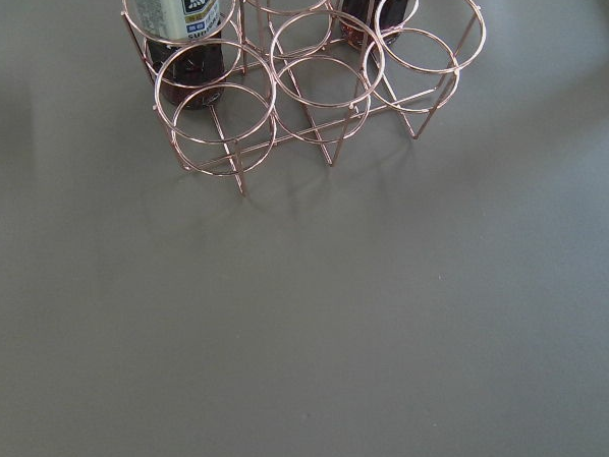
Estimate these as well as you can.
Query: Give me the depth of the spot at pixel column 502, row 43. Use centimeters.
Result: 51.1cm
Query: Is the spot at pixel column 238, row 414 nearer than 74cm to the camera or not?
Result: Yes
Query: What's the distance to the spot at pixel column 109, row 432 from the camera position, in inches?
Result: 14.9in
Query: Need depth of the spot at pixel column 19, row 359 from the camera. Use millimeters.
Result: 391mm
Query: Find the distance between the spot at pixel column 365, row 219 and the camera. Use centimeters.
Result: 44.4cm
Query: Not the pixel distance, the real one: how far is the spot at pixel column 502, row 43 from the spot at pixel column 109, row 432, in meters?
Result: 0.535m
